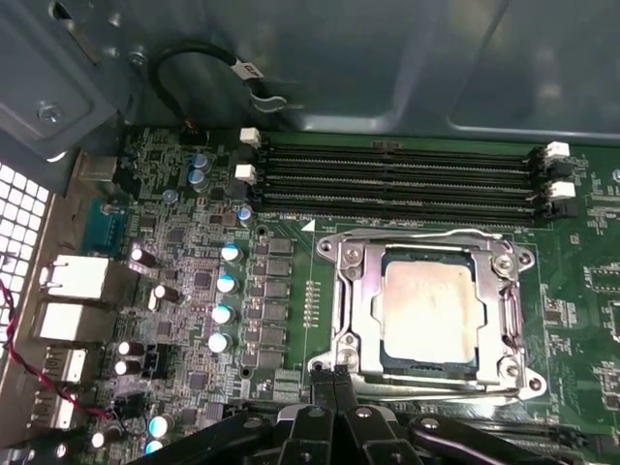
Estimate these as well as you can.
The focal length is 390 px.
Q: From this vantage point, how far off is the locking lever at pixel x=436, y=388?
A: 16.4cm
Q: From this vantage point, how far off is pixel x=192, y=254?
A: 18.8cm
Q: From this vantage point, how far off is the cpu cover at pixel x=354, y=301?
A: 17.3cm
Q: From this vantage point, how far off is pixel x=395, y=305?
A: 17.0cm
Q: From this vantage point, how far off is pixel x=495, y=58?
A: 15.0cm
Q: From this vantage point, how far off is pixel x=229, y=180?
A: 19.9cm
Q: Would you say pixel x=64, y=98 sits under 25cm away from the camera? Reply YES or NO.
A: YES
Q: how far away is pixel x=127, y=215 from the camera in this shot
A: 19.5cm
